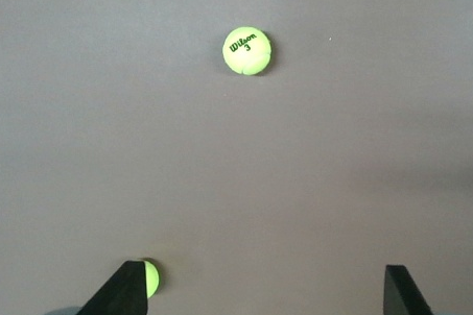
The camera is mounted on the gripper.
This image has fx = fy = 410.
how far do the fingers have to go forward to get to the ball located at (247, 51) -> 41.1 centimetres.
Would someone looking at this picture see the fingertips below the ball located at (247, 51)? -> Yes.
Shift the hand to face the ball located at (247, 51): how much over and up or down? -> Left by 5.1 centimetres / up by 14.2 centimetres.
